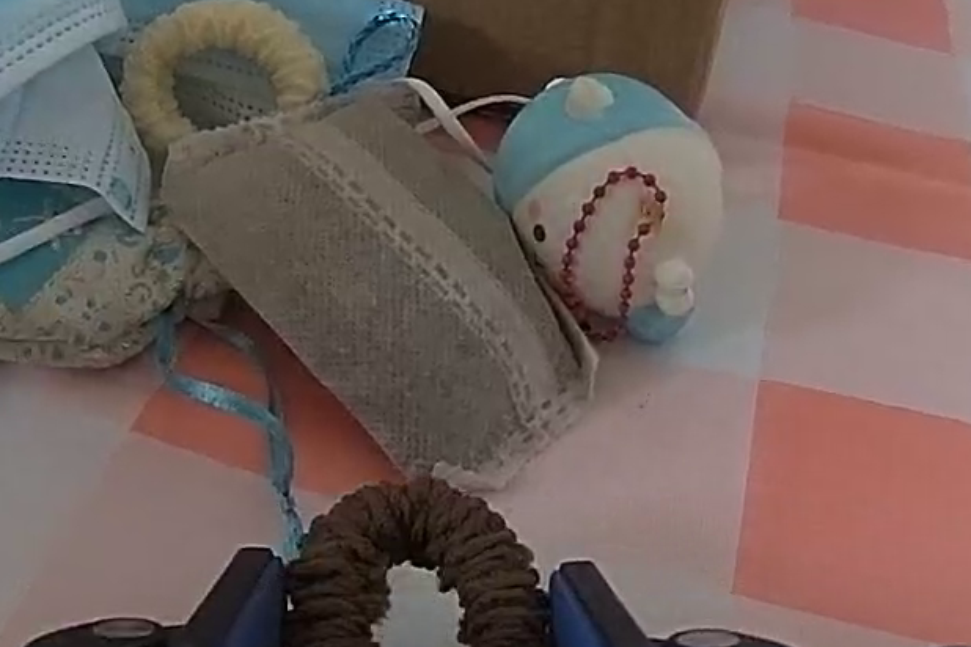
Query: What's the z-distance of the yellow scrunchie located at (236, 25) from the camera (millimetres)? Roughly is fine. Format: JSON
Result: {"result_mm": 247}
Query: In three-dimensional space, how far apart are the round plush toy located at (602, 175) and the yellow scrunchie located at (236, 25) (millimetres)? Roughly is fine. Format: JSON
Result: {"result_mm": 88}
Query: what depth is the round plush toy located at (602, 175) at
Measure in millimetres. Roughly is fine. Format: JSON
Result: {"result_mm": 216}
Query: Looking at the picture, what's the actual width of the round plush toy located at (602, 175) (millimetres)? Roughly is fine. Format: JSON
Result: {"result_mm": 41}
